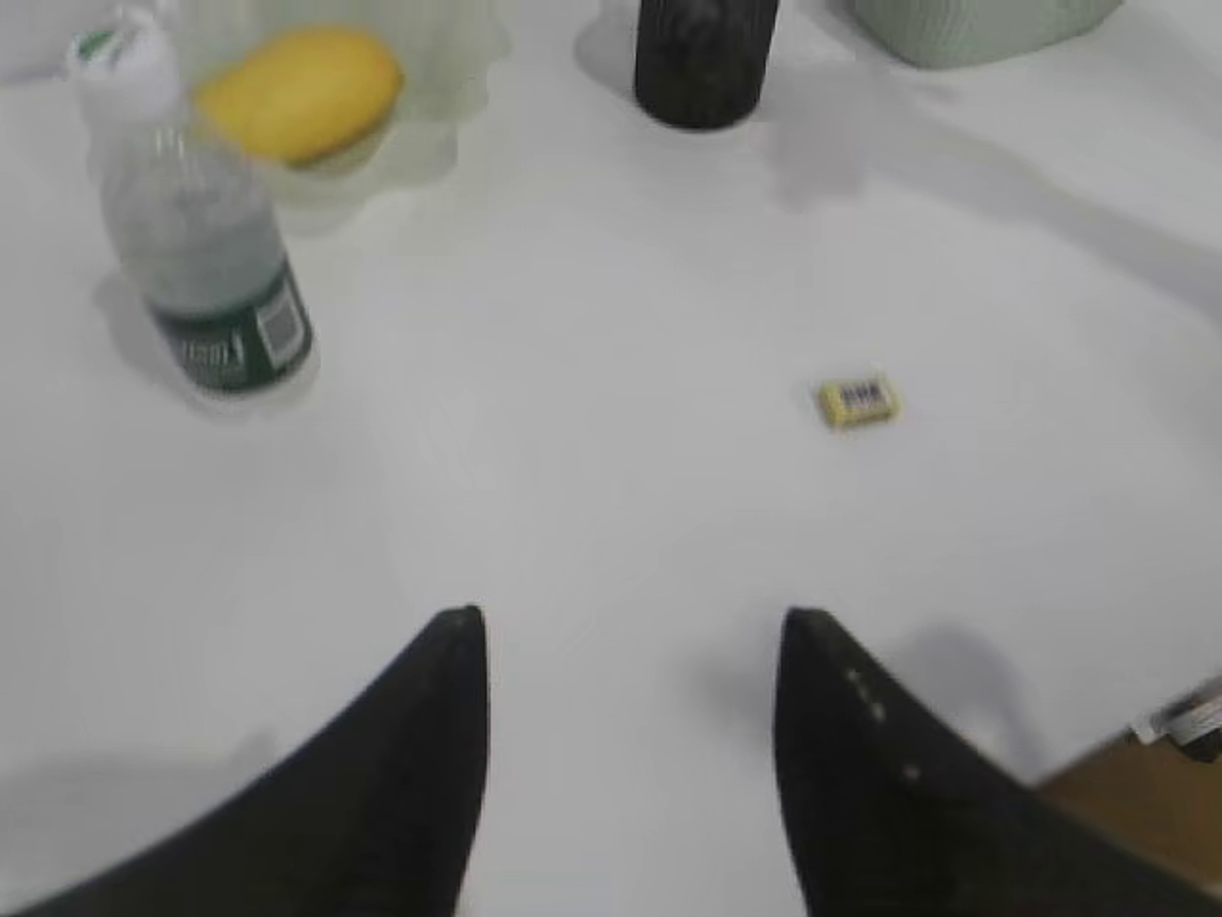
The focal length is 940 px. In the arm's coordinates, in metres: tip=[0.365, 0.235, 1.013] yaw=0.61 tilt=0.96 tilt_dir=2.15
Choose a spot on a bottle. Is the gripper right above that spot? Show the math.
Bottle: pixel (188, 214)
Going straight down, the gripper lands at: (584, 914)
Error right in the picture ~ -0.149 m
Error up in the picture ~ 0.209 m
Picture right, in the arm's axes = (cos(yaw), sin(yaw)) = (cos(0.61), sin(0.61)) = (0.820, 0.573)
Picture up, in the arm's axes = (-sin(yaw), cos(yaw)) = (-0.573, 0.820)
Move = error right * picture right + error up * picture up = -0.149 * (0.820, 0.573) + 0.209 * (-0.573, 0.820) = (-0.242, 0.086) m
Target = tip + move = (0.365, 0.235) + (-0.242, 0.086) = (0.123, 0.321) m
Distance to move = sqrt((-0.242)**2 + 0.086**2) = 0.257 m
Lined up (within 0.02 m)? 0.257 >= 0.02, so no
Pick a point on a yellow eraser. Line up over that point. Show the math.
Yellow eraser: pixel (850, 402)
Going straight down, the gripper lands at: (584, 914)
Error right in the picture ~ 0.118 m
Error up in the picture ~ 0.210 m
Picture right, in the arm's axes = (cos(yaw), sin(yaw)) = (cos(0.61), sin(0.61)) = (0.820, 0.573)
Picture up, in the arm's axes = (-sin(yaw), cos(yaw)) = (-0.573, 0.820)
Move = error right * picture right + error up * picture up = 0.118 * (0.820, 0.573) + 0.210 * (-0.573, 0.820) = (-0.024, 0.240) m
Target = tip + move = (0.365, 0.235) + (-0.024, 0.240) = (0.341, 0.475) m
Distance to move = sqrt((-0.024)**2 + 0.240**2) = 0.241 m
Lined up to begin with (within 0.02 m)? 0.241 >= 0.02, so no
